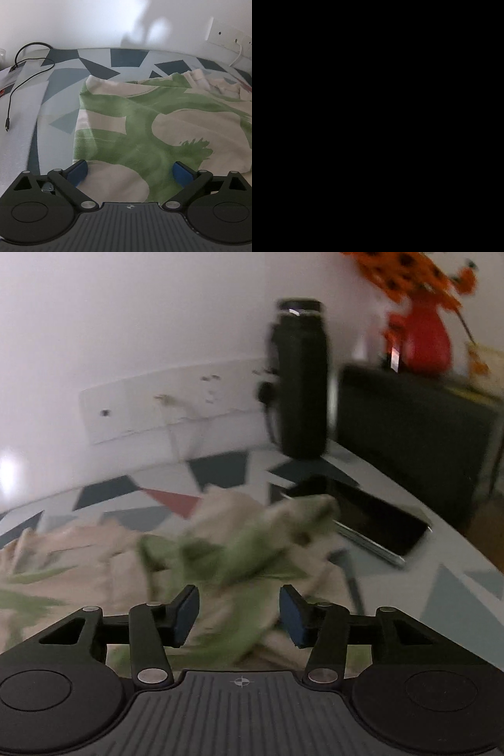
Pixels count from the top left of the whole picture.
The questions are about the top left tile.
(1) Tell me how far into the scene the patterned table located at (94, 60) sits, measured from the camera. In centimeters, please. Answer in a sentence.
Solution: Looking through the camera, the patterned table located at (94, 60) is about 32.9 centimeters away.
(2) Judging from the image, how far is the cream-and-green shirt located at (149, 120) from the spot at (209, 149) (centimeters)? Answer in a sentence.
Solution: The actual distance between the cream-and-green shirt located at (149, 120) and the spot at (209, 149) is close to 9.6 centimeters.
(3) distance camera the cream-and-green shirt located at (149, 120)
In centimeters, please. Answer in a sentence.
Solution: Relative to the camera, the cream-and-green shirt located at (149, 120) sits at a depth of 19.8 centimeters.
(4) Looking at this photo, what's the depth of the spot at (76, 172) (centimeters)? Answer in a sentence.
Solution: The estimated depth of the spot at (76, 172) from the camera is 12.1 centimeters.
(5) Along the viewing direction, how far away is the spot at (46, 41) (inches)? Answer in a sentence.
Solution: The spot at (46, 41) lies at roughly 13.3 inches from the camera.
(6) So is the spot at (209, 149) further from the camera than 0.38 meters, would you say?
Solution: No
